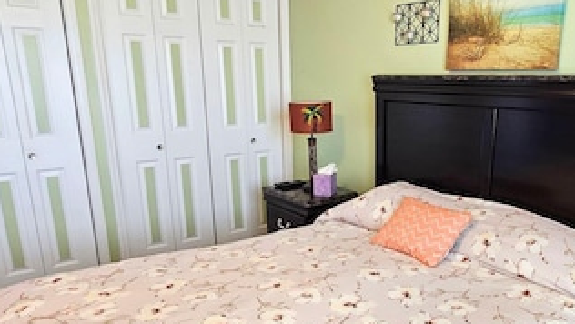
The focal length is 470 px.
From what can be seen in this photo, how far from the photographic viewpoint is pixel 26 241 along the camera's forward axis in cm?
311

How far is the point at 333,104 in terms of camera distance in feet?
10.9

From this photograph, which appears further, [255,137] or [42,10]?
[255,137]

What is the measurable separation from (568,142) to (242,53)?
2.41 meters

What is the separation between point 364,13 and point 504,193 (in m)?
1.46

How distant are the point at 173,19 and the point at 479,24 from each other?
2010mm

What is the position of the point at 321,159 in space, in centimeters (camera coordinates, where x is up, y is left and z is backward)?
(1, -27, -351)

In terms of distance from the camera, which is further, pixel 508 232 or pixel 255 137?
pixel 255 137

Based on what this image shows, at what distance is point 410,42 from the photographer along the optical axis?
266 cm

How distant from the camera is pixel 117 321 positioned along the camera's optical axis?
151 centimetres

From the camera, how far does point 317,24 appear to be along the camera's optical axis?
3.41 metres

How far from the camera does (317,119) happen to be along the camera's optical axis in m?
2.98

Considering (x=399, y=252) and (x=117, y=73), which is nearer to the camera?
(x=399, y=252)

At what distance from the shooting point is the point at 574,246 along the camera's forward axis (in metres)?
1.58

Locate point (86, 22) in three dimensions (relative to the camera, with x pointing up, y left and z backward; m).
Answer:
(0.80, 1.16, -3.13)

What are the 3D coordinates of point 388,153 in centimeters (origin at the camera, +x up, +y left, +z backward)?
(4, -60, -273)

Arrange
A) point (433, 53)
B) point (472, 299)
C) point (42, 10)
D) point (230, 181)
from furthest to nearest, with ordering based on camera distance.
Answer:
point (230, 181), point (42, 10), point (433, 53), point (472, 299)

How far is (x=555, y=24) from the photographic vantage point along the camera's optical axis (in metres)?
1.95

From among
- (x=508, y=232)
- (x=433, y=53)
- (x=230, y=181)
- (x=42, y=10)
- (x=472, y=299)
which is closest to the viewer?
(x=472, y=299)

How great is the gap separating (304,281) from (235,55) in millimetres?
2258

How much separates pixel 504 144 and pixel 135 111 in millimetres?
2330

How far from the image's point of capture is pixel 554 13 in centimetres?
195

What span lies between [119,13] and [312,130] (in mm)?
1382
